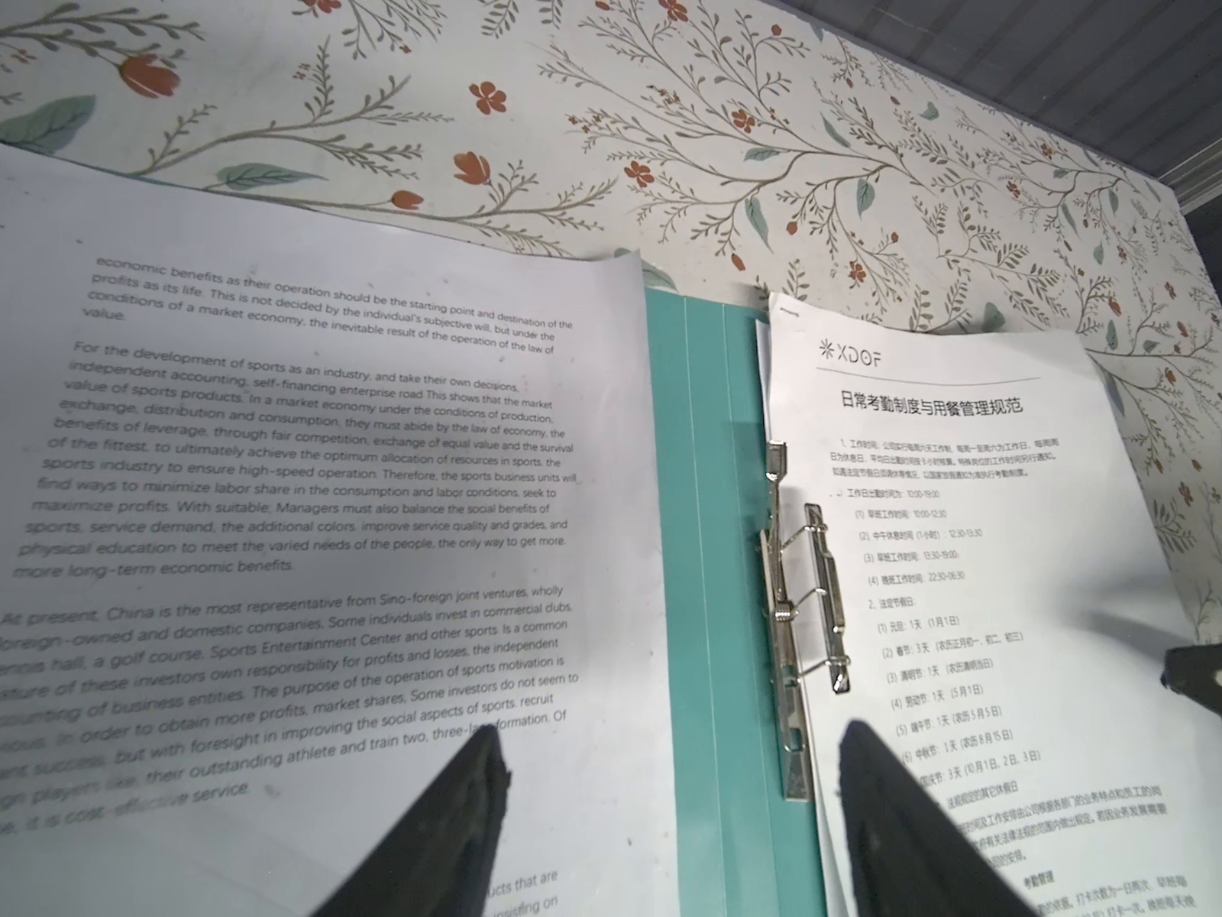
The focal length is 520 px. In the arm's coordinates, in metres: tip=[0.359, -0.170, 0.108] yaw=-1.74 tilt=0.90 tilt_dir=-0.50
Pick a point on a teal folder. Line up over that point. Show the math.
Teal folder: at (748, 835)
Where the gripper would land: (560, 720)
Offset right in the image ≈ 0.072 m
Offset up in the image ≈ -0.039 m
Image right, in the arm's axes = (cos(yaw), sin(yaw)) = (cos(-1.74), sin(-1.74)) = (-0.168, -0.986)
Image up, in the arm's axes = (-sin(yaw), cos(yaw)) = (0.986, -0.168)
Move = offset right × image right + offset up × image up = 0.072 × (-0.168, -0.986) + (-0.039) × (0.986, -0.168) = (-0.051, -0.064) m
Target = tip + move = (0.359, -0.170) + (-0.051, -0.064) = (0.308, -0.234) m
Distance to move = √((-0.051)² + (-0.064)²) = 0.082 m
Lined up before moving (within 0.02 m)? 0.082 ≥ 0.02, so no
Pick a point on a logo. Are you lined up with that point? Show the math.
Logo: at (835, 351)
Where the gripper would land: (560, 720)
Offset right in the image ≈ 0.131 m
Offset up in the image ≈ 0.159 m
Image right, in the arm's axes = (cos(yaw), sin(yaw)) = (cos(-1.74), sin(-1.74)) = (-0.168, -0.986)
Image up, in the arm's axes = (-sin(yaw), cos(yaw)) = (0.986, -0.168)
Move = offset right × image right + offset up × image up = 0.131 × (-0.168, -0.986) + 0.159 × (0.986, -0.168) = (0.135, -0.156) m
Target = tip + move = (0.359, -0.170) + (0.135, -0.156) = (0.494, -0.326) m
Distance to move = √(0.135² + (-0.156)²) = 0.206 m
Lined up (within 0.02 m)? 0.206 ≥ 0.02, so no
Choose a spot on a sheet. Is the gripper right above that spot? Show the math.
Sheet: at (300, 504)
Where the gripper would land: (560, 720)
Offset right in the image ≈ -0.086 m
Offset up in the image ≈ 0.059 m
Image right, in the arm's axes = (cos(yaw), sin(yaw)) = (cos(-1.74), sin(-1.74)) = (-0.168, -0.986)
Image up, in the arm's axes = (-sin(yaw), cos(yaw)) = (0.986, -0.168)
Move = offset right × image right + offset up × image up = -0.086 × (-0.168, -0.986) + 0.059 × (0.986, -0.168) = (0.073, 0.075) m
Target = tip + move = (0.359, -0.170) + (0.073, 0.075) = (0.432, -0.095) m
Distance to move = √(0.073² + 0.075²) = 0.105 m
Lined up (within 0.02 m)? 0.105 ≥ 0.02, so no
